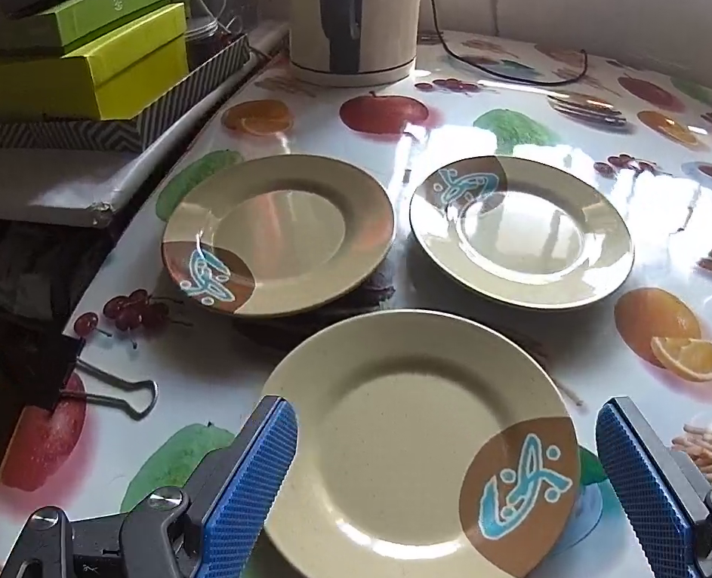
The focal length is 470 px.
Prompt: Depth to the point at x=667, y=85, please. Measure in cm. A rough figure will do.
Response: Looks like 52 cm.

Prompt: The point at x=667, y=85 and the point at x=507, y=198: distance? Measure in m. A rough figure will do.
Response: Roughly 0.46 m.

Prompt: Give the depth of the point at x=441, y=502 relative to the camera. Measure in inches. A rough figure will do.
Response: Roughly 7 in.

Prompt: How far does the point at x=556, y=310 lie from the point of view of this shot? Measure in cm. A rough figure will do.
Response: Roughly 23 cm from the viewpoint.

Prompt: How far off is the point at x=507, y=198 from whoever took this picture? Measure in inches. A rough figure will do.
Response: Close to 12 in.

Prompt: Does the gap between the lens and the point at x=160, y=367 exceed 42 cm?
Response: no

